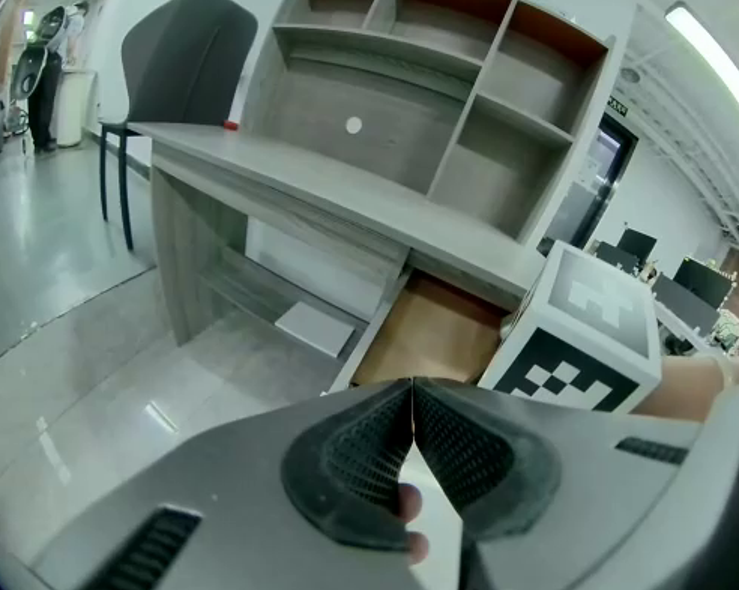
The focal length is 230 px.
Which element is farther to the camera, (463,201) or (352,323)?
(352,323)

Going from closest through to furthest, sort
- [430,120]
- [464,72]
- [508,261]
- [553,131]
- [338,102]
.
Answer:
[508,261]
[553,131]
[464,72]
[430,120]
[338,102]

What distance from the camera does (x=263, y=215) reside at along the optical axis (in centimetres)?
32.0

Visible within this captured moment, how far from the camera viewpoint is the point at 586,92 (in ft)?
0.816

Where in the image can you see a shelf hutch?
(427, 53)

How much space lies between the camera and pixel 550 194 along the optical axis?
37.3cm

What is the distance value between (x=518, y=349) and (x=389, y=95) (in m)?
0.694

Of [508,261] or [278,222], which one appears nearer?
[508,261]

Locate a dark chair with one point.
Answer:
(183,56)

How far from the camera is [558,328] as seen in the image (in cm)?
7.2

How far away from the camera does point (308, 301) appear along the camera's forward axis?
0.705m

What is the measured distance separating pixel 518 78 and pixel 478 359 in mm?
676

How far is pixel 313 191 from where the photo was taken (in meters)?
0.236

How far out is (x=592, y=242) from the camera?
227.6cm

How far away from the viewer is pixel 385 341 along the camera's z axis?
302 millimetres

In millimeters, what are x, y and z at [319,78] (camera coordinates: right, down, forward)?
(-179, -642, 511)

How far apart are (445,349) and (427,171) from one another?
0.488 meters

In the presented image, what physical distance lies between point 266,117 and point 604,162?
3908 mm

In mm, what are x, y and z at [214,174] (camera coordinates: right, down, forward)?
(-261, -186, 311)
